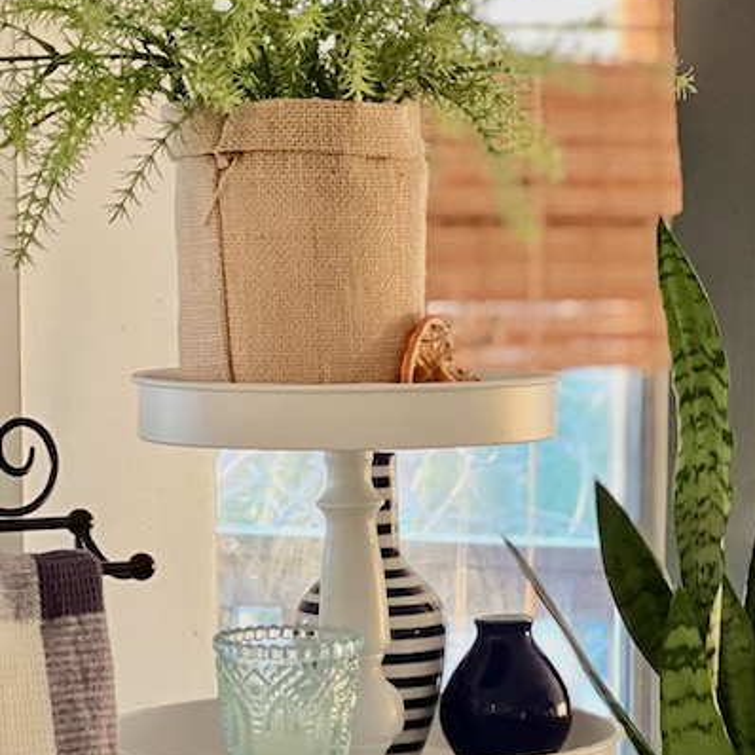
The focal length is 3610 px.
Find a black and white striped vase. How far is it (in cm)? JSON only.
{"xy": [406, 625], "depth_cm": 209.4}
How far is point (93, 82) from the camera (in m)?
2.02
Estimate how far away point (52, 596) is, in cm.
190.5
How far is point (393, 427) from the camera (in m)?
1.98
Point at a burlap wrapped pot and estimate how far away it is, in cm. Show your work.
Pixel: (300, 241)
Edges: (274, 378), (327, 101)
Span in pixels = sqrt((327 - 274)^2 + (378 - 101)^2) = 282 px
Real span: about 15.7 cm
Depth = focal length * real span / span in pixels = 3610 * 15.7 / 282 = 201.0 cm
